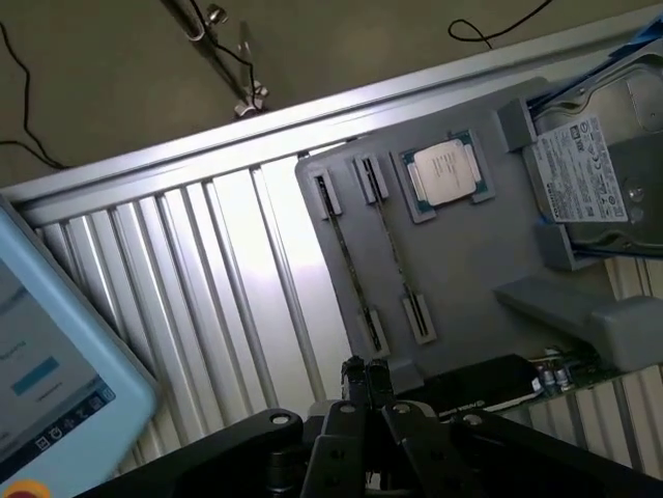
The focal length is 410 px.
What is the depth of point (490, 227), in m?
0.313
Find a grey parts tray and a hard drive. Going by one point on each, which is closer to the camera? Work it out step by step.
Grey parts tray: pixel (470, 246), depth ≈ 31.3 cm
Hard drive: pixel (595, 160), depth ≈ 22.6 cm
Compare the depths: 22.6 < 31.3
Answer: hard drive
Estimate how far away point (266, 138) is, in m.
0.319
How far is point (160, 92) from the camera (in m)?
1.144
